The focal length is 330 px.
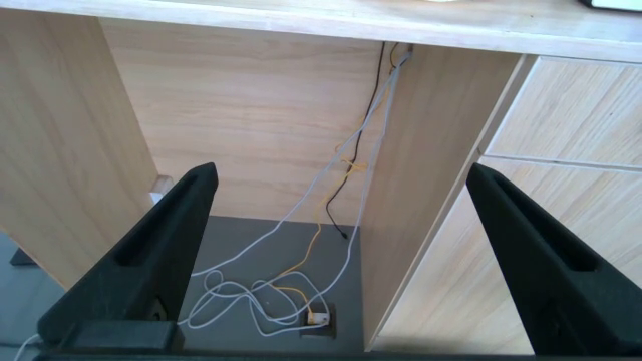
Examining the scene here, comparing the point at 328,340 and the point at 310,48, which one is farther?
the point at 328,340

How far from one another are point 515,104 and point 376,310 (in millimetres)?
698

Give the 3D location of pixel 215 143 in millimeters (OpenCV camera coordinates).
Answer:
(-341, -136, 1081)

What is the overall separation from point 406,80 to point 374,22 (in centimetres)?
52.6

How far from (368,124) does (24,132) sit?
0.781m

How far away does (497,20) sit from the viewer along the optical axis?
0.321m

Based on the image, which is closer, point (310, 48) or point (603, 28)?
point (603, 28)

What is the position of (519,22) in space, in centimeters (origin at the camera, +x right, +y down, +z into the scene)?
(18.5, -15.4, 31.9)

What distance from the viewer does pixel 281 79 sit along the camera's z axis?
0.905 m

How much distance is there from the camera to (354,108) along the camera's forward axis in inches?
37.61

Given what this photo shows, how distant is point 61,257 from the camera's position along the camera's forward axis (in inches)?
30.01

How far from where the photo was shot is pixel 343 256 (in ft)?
4.066

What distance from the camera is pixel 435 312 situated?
737 mm

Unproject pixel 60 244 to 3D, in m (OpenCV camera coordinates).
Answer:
(-0.582, 0.128, 0.755)

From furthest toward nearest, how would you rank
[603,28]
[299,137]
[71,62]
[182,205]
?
[299,137]
[71,62]
[603,28]
[182,205]

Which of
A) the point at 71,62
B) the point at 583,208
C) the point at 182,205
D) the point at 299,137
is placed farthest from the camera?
the point at 299,137

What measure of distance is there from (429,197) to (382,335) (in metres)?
0.466

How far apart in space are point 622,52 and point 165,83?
95.6cm

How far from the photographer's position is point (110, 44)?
864 millimetres

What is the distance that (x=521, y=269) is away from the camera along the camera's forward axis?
0.329 ft

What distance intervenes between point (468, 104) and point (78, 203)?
2.811 feet

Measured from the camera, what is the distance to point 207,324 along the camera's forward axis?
1081 mm

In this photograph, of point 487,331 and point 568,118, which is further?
point 487,331
